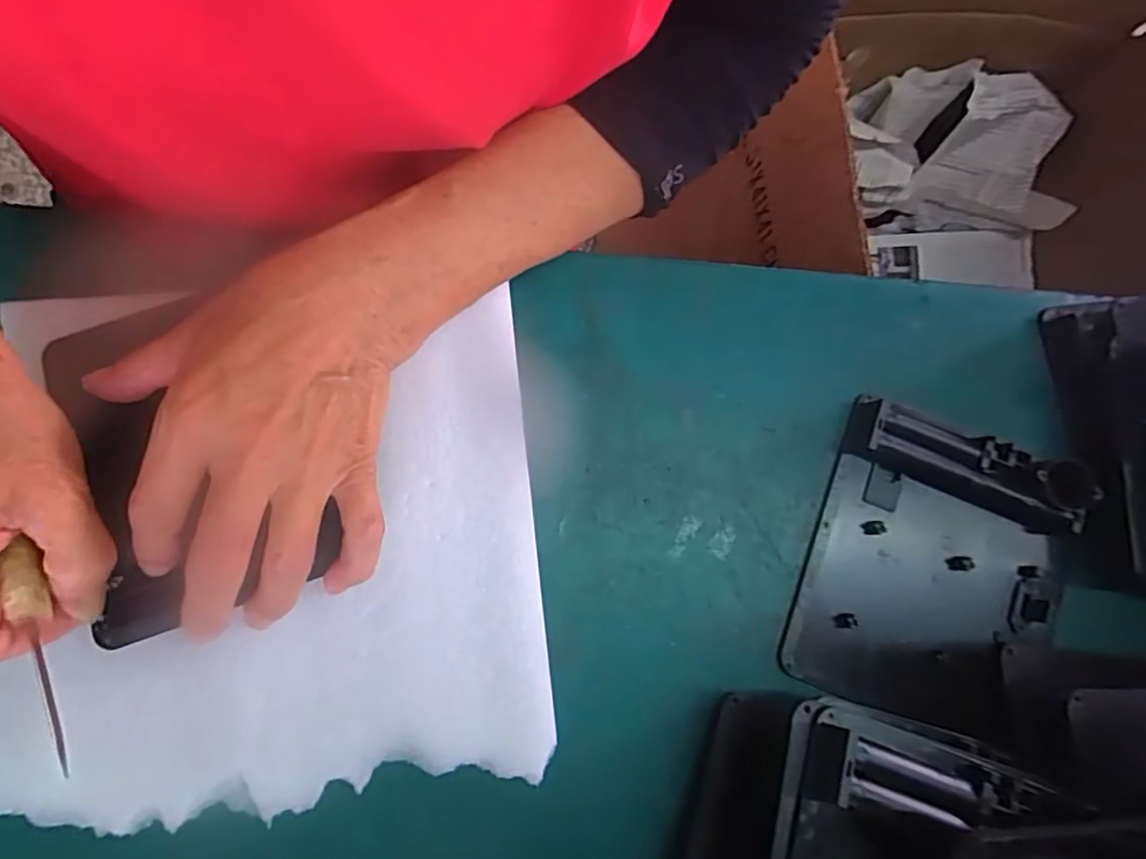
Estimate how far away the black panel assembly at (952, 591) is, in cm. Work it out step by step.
Endpoints: (985, 436), (898, 715)
Actual span: about 12.5 cm
Span in pixels = sqrt((985 - 898)^2 + (715 - 436)^2) = 292 px
Focal length: about 650 px
Distance from the camera = focal length * actual span / span in pixels = 650 * 12.5 / 292 = 27.8 cm
